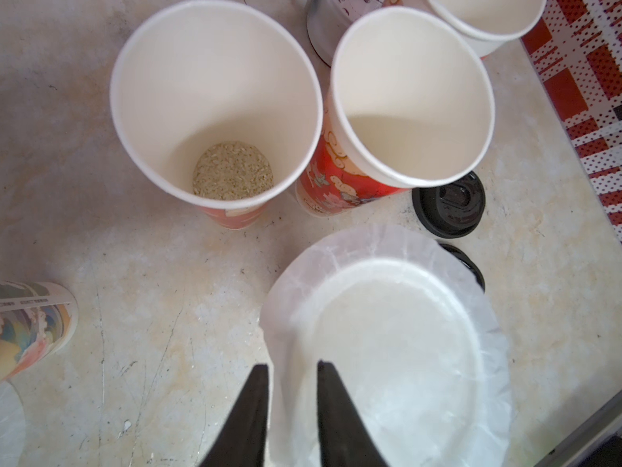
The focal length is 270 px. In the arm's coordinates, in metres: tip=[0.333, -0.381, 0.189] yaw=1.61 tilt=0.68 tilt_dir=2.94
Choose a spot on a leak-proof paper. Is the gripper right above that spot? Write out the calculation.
Leak-proof paper: pixel (391, 341)
Where the gripper would land: (287, 371)
Error right in the image ≈ 0.044 m
Error up in the image ≈ 0.008 m
Image right, in the arm's axes = (cos(yaw), sin(yaw)) = (cos(1.61), sin(1.61)) = (-0.039, 0.999)
Image up, in the arm's axes = (-sin(yaw), cos(yaw)) = (-0.999, -0.039)
Move = error right × image right + error up × image up = 0.044 × (-0.039, 0.999) + 0.008 × (-0.999, -0.039) = (-0.010, 0.044) m
New position = tip + move = (0.333, -0.381) + (-0.010, 0.044) = (0.323, -0.337) m
Distance to move = √((-0.010)² + 0.044²) = 0.045 m
Lined up (within 0.02 m)? 0.045 ≥ 0.02, so no
